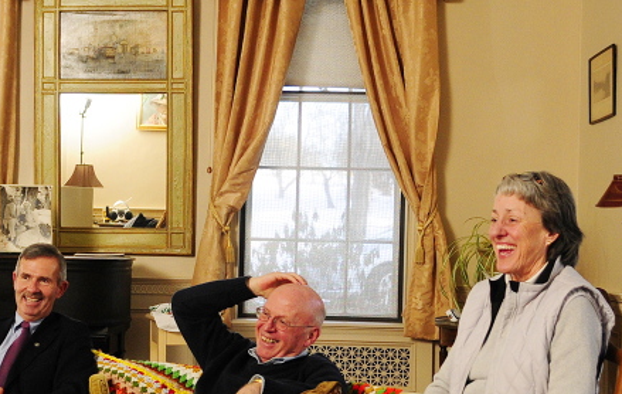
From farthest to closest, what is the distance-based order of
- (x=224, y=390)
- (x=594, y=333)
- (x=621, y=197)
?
(x=621, y=197) > (x=224, y=390) > (x=594, y=333)

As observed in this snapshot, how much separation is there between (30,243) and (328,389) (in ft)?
11.1

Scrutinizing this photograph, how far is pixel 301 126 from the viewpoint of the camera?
20.6 feet

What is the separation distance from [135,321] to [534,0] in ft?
9.92

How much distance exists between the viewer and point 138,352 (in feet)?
20.1

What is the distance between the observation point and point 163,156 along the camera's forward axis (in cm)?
612

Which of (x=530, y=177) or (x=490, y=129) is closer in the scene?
(x=530, y=177)

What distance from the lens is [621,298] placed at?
5212mm

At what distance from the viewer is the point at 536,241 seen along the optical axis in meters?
2.45

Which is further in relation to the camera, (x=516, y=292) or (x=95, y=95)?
(x=95, y=95)

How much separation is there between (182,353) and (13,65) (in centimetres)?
201

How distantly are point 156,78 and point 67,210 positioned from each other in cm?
95

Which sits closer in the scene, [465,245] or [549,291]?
[549,291]

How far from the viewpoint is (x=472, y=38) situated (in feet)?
20.7

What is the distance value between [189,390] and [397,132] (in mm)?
3163

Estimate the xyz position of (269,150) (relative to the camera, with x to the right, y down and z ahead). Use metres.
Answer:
(-0.25, -0.28, 6.26)

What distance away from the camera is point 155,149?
6.12 meters

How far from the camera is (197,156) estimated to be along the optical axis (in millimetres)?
6160

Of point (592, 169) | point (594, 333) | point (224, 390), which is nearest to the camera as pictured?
point (594, 333)

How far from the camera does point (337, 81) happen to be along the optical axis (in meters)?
6.26

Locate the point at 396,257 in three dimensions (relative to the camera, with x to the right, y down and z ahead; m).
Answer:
(0.50, 0.37, 6.27)

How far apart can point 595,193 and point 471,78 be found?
1.02 m

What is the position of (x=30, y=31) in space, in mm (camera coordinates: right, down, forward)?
(-1701, -1004, 6176)
